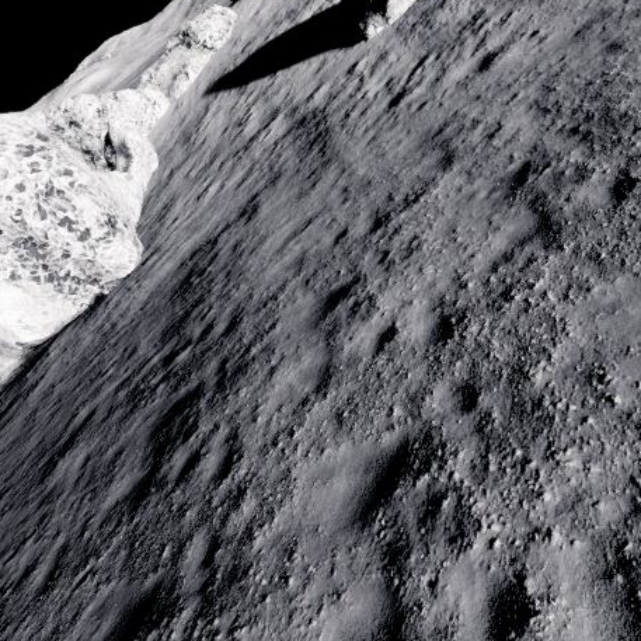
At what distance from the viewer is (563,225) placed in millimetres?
6456

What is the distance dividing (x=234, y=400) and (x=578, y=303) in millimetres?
6019

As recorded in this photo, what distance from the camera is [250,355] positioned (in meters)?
9.35

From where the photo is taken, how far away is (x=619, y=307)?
16.4 ft

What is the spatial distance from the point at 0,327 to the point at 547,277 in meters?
18.9

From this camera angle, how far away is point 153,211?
25.0 metres

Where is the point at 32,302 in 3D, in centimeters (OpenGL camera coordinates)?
(-1081, 69, -1790)

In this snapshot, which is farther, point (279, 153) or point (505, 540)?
point (279, 153)

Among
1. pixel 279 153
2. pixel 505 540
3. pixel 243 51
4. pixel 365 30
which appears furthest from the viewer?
pixel 243 51

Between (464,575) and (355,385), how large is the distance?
315 centimetres

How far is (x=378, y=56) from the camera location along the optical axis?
1857 centimetres

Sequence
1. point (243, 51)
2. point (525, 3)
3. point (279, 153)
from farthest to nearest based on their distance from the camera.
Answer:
point (243, 51) → point (279, 153) → point (525, 3)

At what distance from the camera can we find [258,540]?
596cm

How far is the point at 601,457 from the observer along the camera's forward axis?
4.07 m

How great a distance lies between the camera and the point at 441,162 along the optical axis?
10.1 meters

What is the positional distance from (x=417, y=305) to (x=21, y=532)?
9.96 m

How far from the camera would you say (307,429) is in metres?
6.81

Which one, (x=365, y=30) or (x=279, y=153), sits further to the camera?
(x=365, y=30)

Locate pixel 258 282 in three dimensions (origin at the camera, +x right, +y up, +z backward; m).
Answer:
(-1.52, 0.96, -11.53)

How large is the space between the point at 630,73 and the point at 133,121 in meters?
34.5

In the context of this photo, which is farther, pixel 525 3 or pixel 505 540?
pixel 525 3

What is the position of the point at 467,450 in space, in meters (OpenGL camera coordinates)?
(1.68, -1.48, -4.97)

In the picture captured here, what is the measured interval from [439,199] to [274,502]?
6.50 meters
